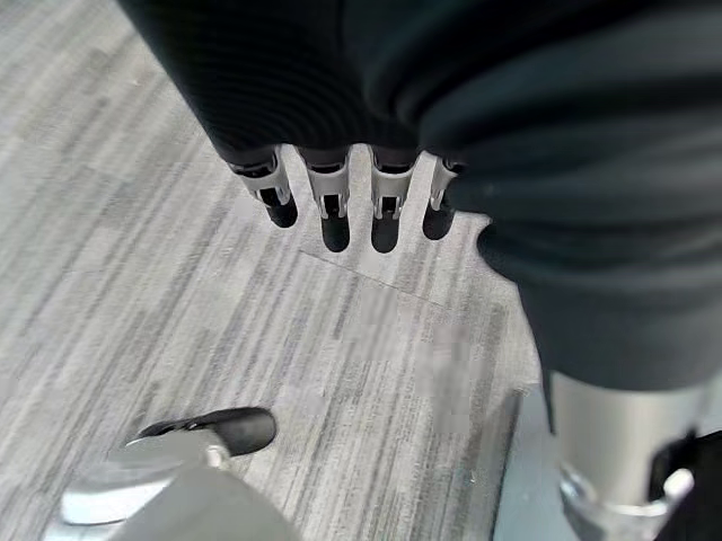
<question>In this image, is the point at 545,43 over 7 cm away from the camera? True or false?</question>
<answer>False.</answer>
<question>the depth at the point at 64,362?</question>
<answer>Approx. 49.2 cm.</answer>
<question>Give the depth of the point at 9,450 relative to the camera.</question>
<answer>Approx. 45.5 cm.</answer>
<question>More than 30 cm between the camera and the point at 146,203? True or false?</question>
<answer>True.</answer>
<question>Under 76 cm from the camera, the point at 11,257? True or false?</question>
<answer>True.</answer>
<question>I want to know how far the point at 84,437 is from the point at 64,362.</question>
<answer>Approx. 10.7 cm.</answer>
